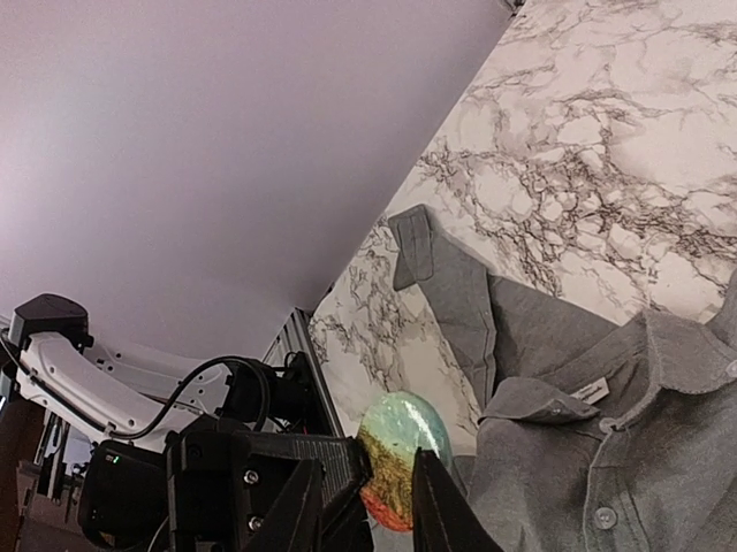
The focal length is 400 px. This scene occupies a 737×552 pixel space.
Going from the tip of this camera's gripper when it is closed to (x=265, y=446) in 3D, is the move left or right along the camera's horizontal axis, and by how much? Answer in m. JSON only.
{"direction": "left", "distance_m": 0.040}

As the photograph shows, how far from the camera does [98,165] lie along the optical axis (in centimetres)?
52.5

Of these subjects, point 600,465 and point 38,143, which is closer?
point 600,465

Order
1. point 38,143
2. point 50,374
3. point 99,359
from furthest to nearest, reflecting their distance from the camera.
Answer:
point 38,143 → point 99,359 → point 50,374

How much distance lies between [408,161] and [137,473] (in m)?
0.627

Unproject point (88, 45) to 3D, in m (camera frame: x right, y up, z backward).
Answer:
(-0.409, 0.344, -0.434)

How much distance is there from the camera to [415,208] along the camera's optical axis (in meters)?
0.536

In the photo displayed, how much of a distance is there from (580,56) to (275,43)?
0.436 metres

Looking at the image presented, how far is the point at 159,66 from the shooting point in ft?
1.614

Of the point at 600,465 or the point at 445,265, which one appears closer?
the point at 600,465

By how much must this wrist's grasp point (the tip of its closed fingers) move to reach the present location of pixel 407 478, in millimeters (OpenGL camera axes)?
(12, -5, -6)

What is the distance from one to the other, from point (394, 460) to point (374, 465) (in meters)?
0.013

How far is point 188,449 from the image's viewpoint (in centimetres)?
15.5

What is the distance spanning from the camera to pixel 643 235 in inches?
10.55

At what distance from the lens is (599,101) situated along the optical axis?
34.7 cm

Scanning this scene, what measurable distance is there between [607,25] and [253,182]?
22.50 inches

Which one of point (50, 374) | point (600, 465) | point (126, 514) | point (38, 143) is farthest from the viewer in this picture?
point (38, 143)

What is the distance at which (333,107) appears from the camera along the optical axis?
60.8 centimetres

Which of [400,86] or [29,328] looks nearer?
[29,328]

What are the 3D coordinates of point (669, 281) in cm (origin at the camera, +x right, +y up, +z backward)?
(23.4, -0.6, -23.7)

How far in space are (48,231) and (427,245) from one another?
2.037 feet

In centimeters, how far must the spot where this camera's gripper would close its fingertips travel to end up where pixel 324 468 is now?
4.0

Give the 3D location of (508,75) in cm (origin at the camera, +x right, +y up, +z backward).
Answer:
(21.3, 28.3, -49.4)

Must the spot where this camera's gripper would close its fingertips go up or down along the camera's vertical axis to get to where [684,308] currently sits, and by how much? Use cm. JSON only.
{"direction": "up", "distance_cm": 2.6}

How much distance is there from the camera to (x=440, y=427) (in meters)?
0.100

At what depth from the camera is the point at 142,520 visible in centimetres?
17.4

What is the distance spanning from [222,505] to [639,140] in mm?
420
